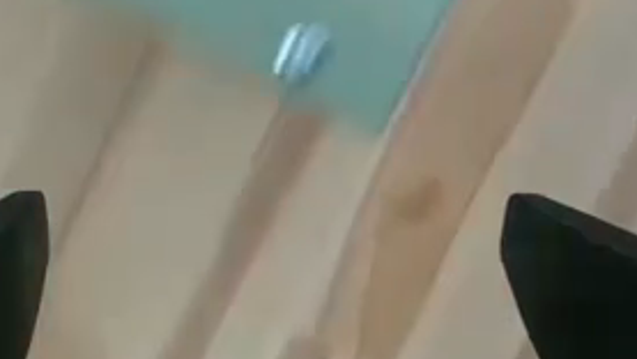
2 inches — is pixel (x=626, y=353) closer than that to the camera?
No.
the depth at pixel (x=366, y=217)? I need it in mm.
336
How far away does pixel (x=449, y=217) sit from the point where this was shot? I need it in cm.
34.4
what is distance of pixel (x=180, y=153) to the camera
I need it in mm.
314
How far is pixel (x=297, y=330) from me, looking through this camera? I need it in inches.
13.2
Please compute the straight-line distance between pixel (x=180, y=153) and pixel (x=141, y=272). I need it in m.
0.054
